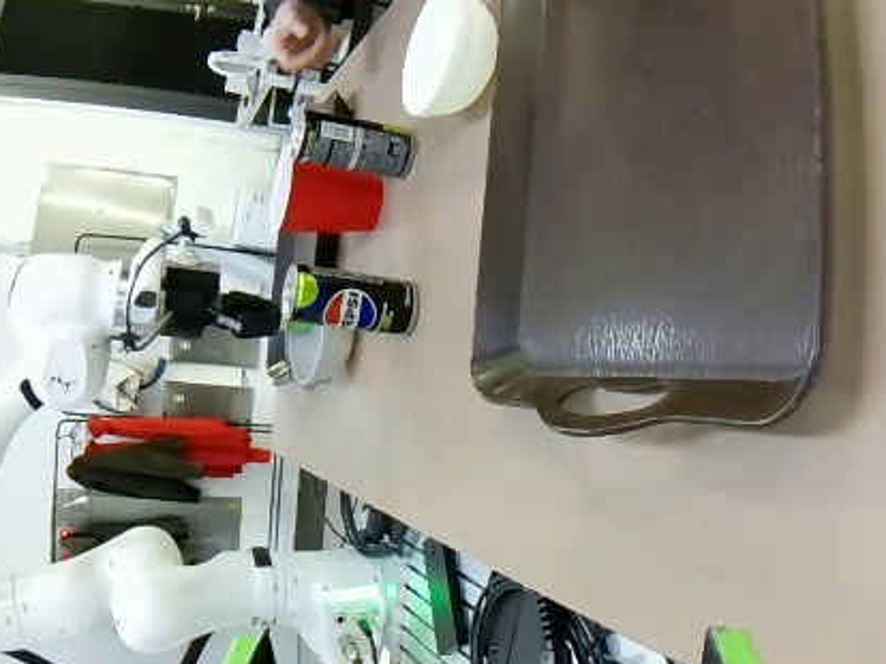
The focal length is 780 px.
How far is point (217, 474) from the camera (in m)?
4.632
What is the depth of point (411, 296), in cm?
69.8
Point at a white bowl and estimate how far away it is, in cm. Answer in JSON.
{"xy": [452, 48], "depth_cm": 53.1}
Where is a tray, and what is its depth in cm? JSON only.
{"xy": [651, 255], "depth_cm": 38.5}
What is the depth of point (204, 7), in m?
4.141
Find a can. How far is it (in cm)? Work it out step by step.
Pixel: (332, 298)
Edge pixels: (283, 291), (416, 310)
Size in pixels = sqrt((416 - 283)^2 + (310 - 291)^2) = 134 px
Real size ≈ 12.1 cm
Depth = focal length * real size / size in pixels = 780 * 12.1 / 134 = 70.4 cm
